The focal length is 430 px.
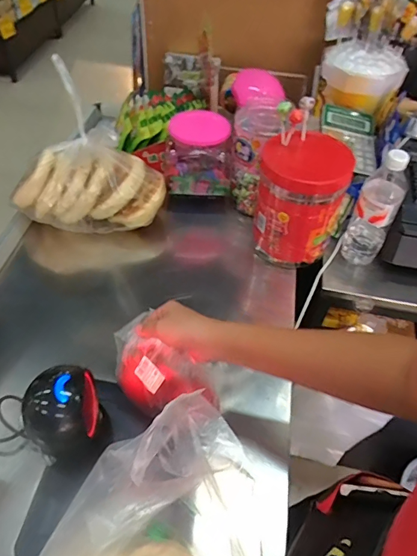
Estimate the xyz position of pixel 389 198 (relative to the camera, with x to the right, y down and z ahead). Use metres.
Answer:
(0.293, -0.128, 0.690)

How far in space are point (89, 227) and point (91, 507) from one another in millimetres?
550

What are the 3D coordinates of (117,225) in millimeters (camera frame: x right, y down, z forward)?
(-177, -102, 823)

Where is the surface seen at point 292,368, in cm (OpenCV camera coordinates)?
(9.1, 9.8, 46.2)

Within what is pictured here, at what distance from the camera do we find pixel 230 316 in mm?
767

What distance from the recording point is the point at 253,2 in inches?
38.75

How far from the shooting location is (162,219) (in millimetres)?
916

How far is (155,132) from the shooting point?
906 mm

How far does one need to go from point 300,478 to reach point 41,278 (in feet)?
3.316

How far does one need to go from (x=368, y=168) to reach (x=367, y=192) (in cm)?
13.0

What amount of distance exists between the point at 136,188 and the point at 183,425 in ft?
1.744

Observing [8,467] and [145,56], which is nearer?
[8,467]

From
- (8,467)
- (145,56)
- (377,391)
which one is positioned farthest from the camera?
(145,56)

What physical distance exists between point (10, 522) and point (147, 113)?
0.781 metres

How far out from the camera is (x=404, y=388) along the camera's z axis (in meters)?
0.414

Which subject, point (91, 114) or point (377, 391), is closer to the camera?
point (377, 391)

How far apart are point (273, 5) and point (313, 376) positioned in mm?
894

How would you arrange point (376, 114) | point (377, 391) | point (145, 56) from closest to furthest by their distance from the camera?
point (377, 391) → point (376, 114) → point (145, 56)

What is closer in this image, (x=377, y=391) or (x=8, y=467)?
(x=377, y=391)

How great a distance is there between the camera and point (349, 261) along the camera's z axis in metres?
0.831

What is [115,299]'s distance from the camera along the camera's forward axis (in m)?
0.949

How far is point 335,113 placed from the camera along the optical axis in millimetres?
854

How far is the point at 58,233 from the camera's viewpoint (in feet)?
2.800
